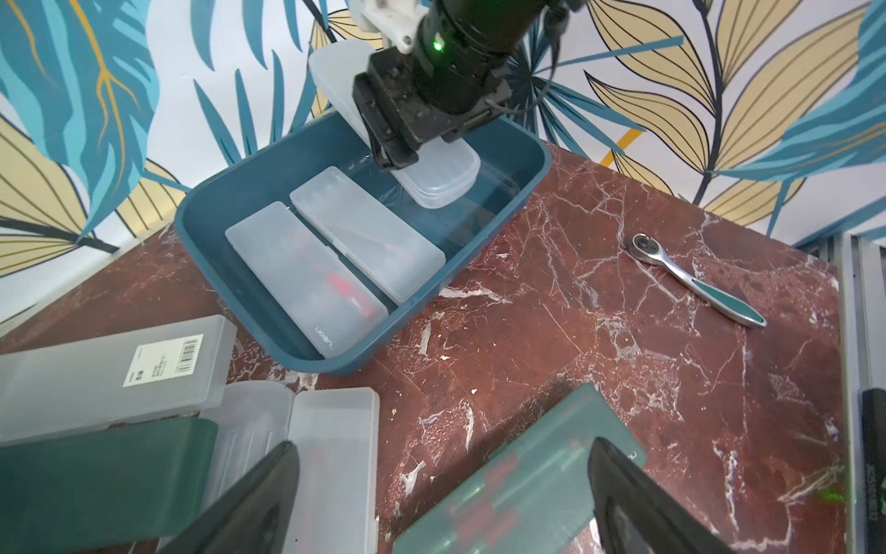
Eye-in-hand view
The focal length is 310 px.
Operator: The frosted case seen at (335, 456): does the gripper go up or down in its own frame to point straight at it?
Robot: Move down.
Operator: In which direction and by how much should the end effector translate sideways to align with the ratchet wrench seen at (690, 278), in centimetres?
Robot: It's 28.4 centimetres to the right.
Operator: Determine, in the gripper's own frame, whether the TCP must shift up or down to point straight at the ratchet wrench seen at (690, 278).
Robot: It's down in the gripper's frame.
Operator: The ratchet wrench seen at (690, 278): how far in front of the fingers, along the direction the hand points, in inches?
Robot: 9.9 inches forward.
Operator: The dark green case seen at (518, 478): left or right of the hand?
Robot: Going by the photo, right.
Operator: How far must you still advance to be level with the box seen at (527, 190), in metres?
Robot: About 0.267 metres, forward only.
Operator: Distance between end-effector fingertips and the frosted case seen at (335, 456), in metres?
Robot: I'd put it at 0.191 metres.
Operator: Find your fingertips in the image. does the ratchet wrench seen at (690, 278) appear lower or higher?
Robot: In the image, the ratchet wrench seen at (690, 278) appears higher than the fingertips.
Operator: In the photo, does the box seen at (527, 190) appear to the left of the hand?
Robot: no
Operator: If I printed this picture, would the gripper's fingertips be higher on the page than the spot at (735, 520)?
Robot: Yes.
